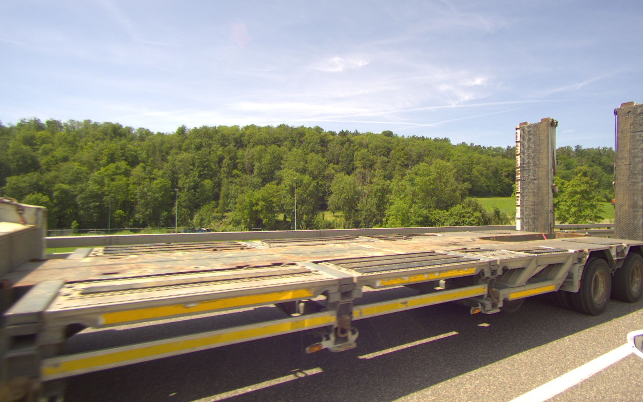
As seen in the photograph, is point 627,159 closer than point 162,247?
No

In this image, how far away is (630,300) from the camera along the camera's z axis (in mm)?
5337

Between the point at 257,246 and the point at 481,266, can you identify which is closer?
the point at 481,266

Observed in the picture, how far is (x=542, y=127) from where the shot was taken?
8410mm

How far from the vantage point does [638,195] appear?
6.73 metres

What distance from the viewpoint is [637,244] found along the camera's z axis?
219 inches

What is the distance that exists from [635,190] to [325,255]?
284 inches

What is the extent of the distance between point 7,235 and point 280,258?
2.01m

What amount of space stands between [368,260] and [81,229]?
232 centimetres

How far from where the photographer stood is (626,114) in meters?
6.81

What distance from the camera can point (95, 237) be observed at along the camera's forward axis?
1806 mm

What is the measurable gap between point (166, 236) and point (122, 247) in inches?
11.3

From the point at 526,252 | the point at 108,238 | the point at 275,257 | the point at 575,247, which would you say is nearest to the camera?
the point at 108,238

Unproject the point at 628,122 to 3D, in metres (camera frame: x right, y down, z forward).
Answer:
(6.45, -1.65, 6.97)

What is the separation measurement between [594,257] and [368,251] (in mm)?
3399

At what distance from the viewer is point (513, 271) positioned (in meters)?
4.34

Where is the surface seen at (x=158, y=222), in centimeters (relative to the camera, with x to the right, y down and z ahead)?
(-103, 11, 205)

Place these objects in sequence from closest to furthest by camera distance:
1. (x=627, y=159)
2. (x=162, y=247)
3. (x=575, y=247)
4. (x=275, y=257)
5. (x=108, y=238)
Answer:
(x=108, y=238)
(x=162, y=247)
(x=275, y=257)
(x=575, y=247)
(x=627, y=159)

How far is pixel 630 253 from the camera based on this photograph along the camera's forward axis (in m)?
5.36

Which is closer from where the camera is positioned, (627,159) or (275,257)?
(275,257)

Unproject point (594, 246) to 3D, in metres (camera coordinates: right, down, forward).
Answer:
(3.90, 0.60, 4.76)

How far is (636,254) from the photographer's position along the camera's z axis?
562 centimetres

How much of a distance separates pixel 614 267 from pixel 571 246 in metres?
1.36
